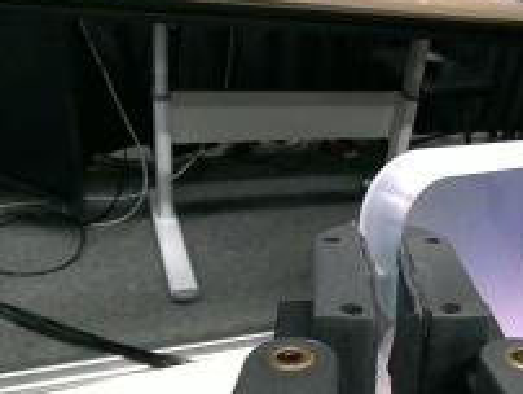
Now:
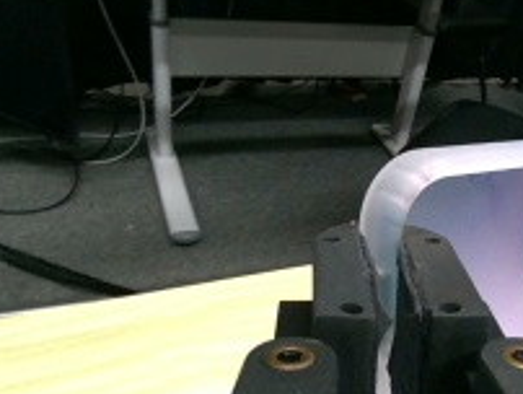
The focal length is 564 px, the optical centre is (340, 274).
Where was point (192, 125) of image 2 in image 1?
[192, 186]
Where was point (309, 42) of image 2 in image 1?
[301, 109]
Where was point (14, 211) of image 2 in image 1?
[23, 273]
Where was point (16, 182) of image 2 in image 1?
[26, 245]
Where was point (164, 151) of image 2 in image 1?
[165, 213]
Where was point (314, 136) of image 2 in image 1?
[308, 193]
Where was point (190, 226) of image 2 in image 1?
[189, 284]
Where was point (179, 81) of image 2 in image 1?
[180, 147]
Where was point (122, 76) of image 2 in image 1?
[125, 141]
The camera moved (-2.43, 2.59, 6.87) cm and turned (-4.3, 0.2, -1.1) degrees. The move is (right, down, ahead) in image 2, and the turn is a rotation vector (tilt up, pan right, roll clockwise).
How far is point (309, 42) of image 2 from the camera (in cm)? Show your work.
Match in image 1: (301, 109)
Lens distortion: small
Without the rotation = (301, 109) rotated by (4.3, -0.2, 1.1) degrees = (302, 61)
Shift in y = 61 - 42 = 19 px
Pixels from centre = 61 - 274 = -213 px
Depth = (focal length * move down - pixels from centre * move ahead) / shift = (564 * 2.59 - (-213) * 6.87) / 19 = (1460.76 - (-1463.31)) / 19 = 2924.07 / 19 = 153.9 cm
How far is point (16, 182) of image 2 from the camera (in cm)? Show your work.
Match in image 1: (26, 245)
Lens distortion: small
Without the rotation = (26, 245) rotated by (4.3, -0.2, 1.1) degrees = (22, 196)
Shift in y = 196 - 182 = 14 px
Pixels from centre = 196 - 274 = -78 px
Depth = (focal length * move down - pixels from centre * move ahead) / shift = (564 * 2.59 - (-78) * 6.87) / 14 = (1460.76 - (-535.86)) / 14 = 1996.62 / 14 = 142.6 cm
